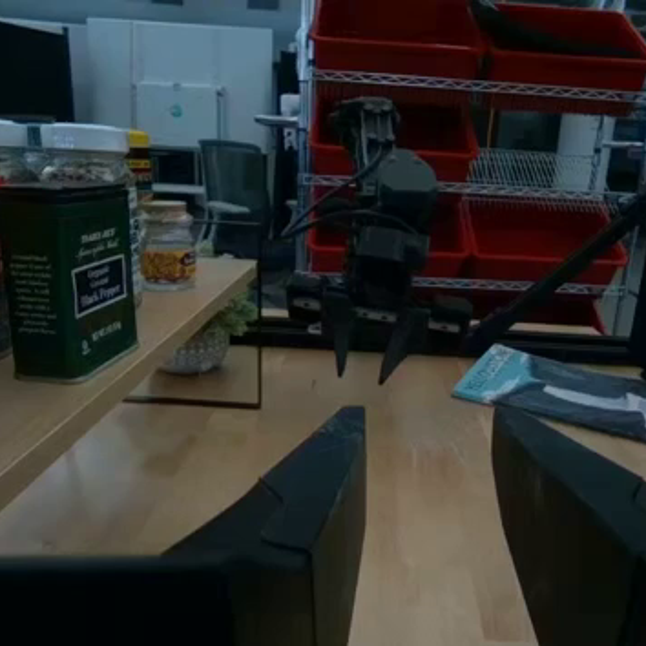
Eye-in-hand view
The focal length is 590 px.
| the jar at pixel 168,249 forward separation from the jaw tips along the gripper's axis (centimetres) | 30 |
| end effector lateral offset to the jar at pixel 168,249 (centimetres; count right as positive) | -16 |
